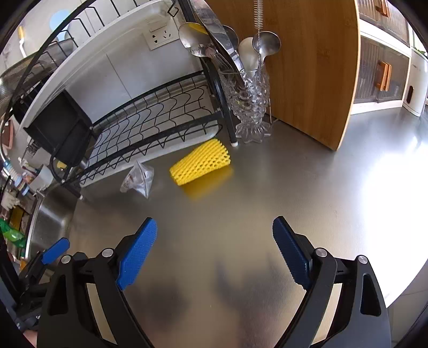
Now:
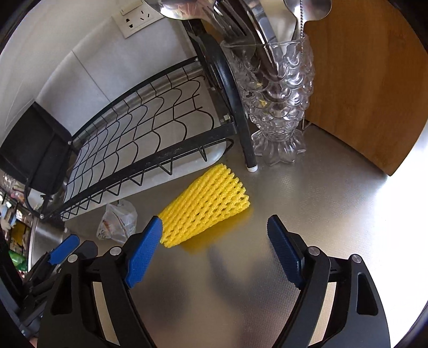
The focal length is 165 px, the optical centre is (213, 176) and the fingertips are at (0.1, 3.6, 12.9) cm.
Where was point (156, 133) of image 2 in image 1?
[172, 121]
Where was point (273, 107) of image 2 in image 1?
[244, 104]
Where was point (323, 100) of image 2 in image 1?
[284, 103]
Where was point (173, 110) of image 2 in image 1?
[184, 108]
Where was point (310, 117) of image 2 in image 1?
[277, 115]
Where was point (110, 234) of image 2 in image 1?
[133, 184]
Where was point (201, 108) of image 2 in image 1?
[204, 107]
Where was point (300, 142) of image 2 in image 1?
[266, 129]
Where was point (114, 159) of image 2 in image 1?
[139, 138]
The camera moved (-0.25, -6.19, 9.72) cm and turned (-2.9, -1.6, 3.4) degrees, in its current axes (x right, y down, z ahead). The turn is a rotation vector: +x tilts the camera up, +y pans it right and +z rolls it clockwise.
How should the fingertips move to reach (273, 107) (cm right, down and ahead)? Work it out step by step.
In image 1: (244, 104)
Lens distortion: too large to triangulate
Depth by eye ≈ 11.2 cm
Right of the camera ≈ 4.6 cm
Down from the camera ≈ -5.3 cm
From the fingertips = (right, down, depth) - fingertips = (4.6, -5.3, 11.2) - (0.1, 3.6, 12.9) = (4.5, -8.9, -1.7) cm
If I closed now, would that point be between the fingertips? no
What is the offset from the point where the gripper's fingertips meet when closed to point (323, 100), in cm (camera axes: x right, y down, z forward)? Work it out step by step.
In image 1: (284, 103)
Lens distortion: too large to triangulate
Depth by eye ≈ 13.9 cm
Right of the camera ≈ 12.3 cm
Down from the camera ≈ -8.4 cm
From the fingertips = (right, down, depth) - fingertips = (12.3, -8.4, 13.9) - (0.1, 3.6, 12.9) = (12.2, -12.0, 1.0) cm
If I closed now, would that point be between the fingertips? no
